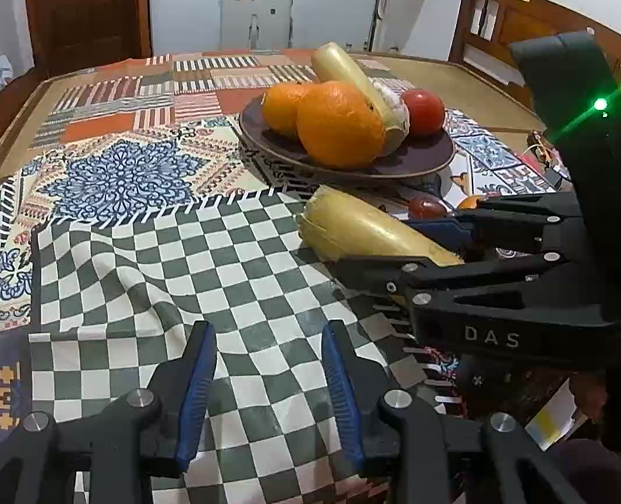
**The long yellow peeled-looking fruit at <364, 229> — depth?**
Roughly 18.7 centimetres from the viewpoint.

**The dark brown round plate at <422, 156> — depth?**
Roughly 30.2 centimetres from the viewpoint.

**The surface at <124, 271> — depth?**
Roughly 17.4 centimetres from the viewpoint.

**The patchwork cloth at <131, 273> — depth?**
Roughly 17.4 centimetres from the viewpoint.

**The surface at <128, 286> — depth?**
Roughly 17.1 centimetres from the viewpoint.

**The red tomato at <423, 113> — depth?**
Roughly 30.5 centimetres from the viewpoint.

